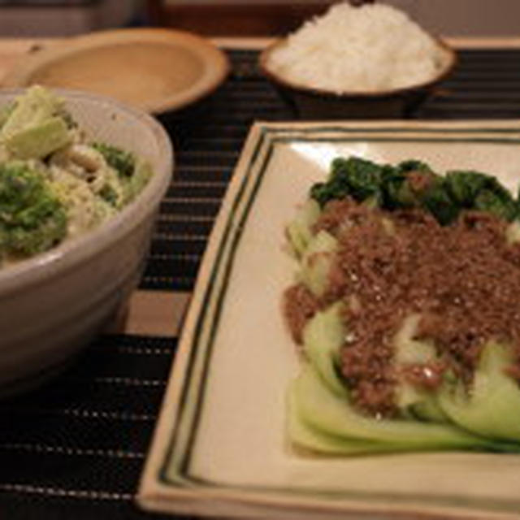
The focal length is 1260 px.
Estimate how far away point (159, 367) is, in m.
0.655
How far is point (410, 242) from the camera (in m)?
0.651
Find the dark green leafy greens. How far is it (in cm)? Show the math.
Pixel: (416, 188)
Endpoints: (315, 184), (517, 200)
Size in pixels = sqrt((517 - 315)^2 + (200 - 184)^2) = 203 px
Real size ≈ 11.2 cm
Distance from the camera = focal length * real size / size in pixels = 1260 * 11.2 / 203 = 69.5 cm
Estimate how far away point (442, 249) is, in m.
0.646
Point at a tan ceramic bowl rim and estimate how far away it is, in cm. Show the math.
Pixel: (354, 93)
Endpoints: (260, 69), (445, 77)
Size in pixels = sqrt((445 - 260)^2 + (77 - 69)^2) = 185 px
Real size ≈ 12.4 cm
Distance from the camera = focal length * real size / size in pixels = 1260 * 12.4 / 185 = 84.5 cm
